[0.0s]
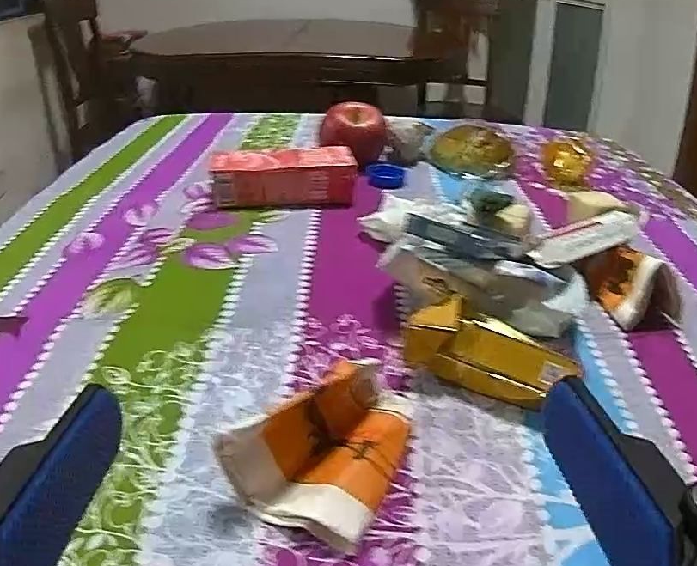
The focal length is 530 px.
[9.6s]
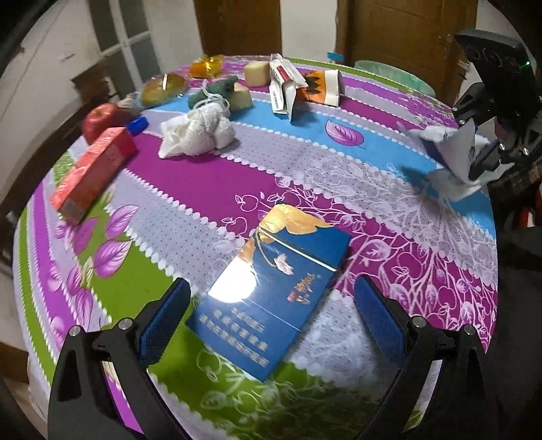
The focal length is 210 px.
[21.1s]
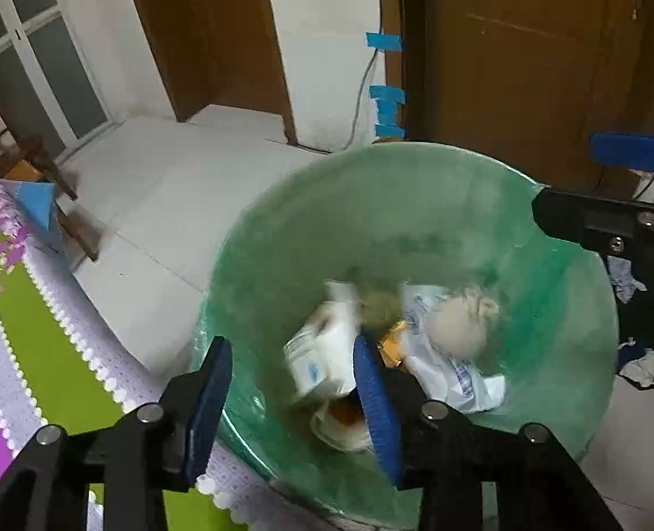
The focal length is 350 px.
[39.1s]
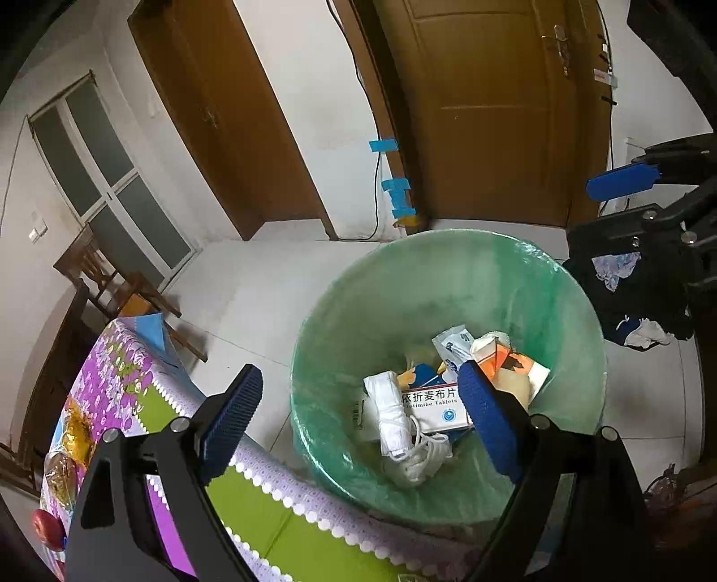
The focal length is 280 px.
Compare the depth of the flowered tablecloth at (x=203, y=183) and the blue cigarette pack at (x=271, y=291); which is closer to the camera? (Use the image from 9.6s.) The blue cigarette pack.
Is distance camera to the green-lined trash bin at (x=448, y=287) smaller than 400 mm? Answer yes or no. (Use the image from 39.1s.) yes
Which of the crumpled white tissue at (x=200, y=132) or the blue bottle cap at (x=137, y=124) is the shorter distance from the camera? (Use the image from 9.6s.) The crumpled white tissue is nearer the lens.
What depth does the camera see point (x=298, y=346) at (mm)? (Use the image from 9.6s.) The depth is 102 mm.
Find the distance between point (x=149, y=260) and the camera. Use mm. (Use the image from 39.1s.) 1851 mm, roughly.
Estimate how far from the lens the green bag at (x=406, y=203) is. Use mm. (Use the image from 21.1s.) Estimated at 288 mm.
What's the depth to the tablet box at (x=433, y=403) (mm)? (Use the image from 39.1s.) Close to 244 mm.
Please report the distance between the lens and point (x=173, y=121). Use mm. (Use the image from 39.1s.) Roughly 1256 mm.
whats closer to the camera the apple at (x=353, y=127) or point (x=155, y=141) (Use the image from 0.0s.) The apple at (x=353, y=127) is closer to the camera.
